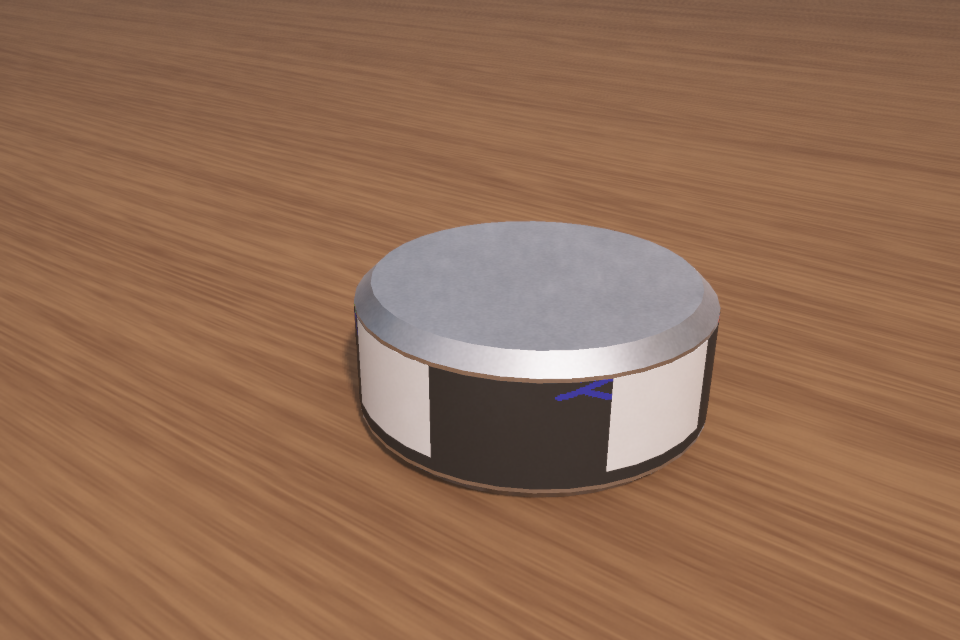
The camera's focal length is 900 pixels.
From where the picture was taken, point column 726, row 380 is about 238mm away.
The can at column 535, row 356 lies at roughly 176mm from the camera.
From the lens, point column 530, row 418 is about 178mm away.
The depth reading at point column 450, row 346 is 180mm.
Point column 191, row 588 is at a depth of 166mm.
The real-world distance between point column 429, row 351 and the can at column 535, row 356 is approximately 22mm.
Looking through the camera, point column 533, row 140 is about 466mm away.
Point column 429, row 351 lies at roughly 181mm from the camera.
